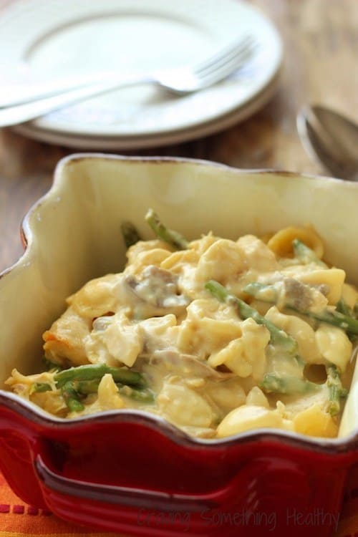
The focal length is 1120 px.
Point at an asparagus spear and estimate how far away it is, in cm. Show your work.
Position in the image: (254, 315)
Edges: (207, 281), (297, 349)
Size in the image = sqrt((297 - 207)^2 + (349 - 281)^2) = 113 px
Actual size: about 5.2 cm
Distance = focal length * actual size / size in the image = 1120 * 5.2 / 113 = 51.5 cm
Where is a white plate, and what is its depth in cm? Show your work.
Position in the image: (151, 139)
Edges: (20, 132), (271, 96)
Size in the image = sqrt((271 - 20)^2 + (132 - 96)^2) = 254 px
Actual size: about 17.1 cm
Distance = focal length * actual size / size in the image = 1120 * 17.1 / 254 = 75.4 cm
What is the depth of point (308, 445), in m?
0.444
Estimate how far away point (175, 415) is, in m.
0.492
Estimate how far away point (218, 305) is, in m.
0.530
